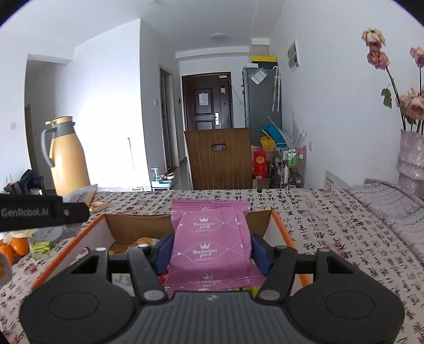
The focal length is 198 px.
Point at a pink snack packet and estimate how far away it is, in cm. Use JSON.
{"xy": [212, 246], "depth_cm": 12.3}
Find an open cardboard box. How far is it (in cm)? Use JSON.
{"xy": [138, 224], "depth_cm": 35.1}
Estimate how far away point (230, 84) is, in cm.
415.8
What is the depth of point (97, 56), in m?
2.150
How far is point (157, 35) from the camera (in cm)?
258.0
